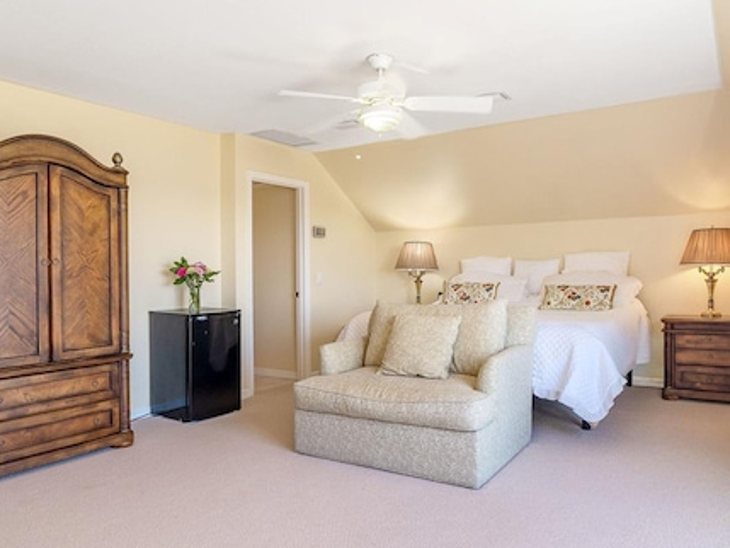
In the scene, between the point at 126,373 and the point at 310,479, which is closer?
the point at 310,479

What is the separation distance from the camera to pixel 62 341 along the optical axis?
3682mm

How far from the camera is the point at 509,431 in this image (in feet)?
11.7

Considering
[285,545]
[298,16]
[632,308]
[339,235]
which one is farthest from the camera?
[339,235]

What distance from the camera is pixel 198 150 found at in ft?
17.4

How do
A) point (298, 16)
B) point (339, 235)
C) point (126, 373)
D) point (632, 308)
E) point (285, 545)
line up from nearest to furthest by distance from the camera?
point (285, 545) < point (298, 16) < point (126, 373) < point (632, 308) < point (339, 235)

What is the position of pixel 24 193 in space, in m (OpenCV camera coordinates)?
(-1.99, -0.47, 3.53)

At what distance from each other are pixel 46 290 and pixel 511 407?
113 inches

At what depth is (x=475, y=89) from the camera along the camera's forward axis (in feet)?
13.7

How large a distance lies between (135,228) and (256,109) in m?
1.33

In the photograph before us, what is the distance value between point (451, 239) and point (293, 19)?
4.34 metres

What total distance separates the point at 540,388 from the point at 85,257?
10.1ft

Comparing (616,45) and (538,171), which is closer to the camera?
(616,45)

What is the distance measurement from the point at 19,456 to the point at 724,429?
459 cm

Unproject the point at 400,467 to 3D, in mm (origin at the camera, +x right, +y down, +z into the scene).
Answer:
(201, 1093, 3371)

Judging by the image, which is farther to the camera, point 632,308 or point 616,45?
point 632,308

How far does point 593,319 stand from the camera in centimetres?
478

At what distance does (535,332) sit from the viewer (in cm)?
397

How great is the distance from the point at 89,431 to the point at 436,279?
14.3ft

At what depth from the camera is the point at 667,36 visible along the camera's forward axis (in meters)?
3.28

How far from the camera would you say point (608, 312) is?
5.15 m

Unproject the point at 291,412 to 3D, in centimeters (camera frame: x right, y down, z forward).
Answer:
(-61, 116, 497)

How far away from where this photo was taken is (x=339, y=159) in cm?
639
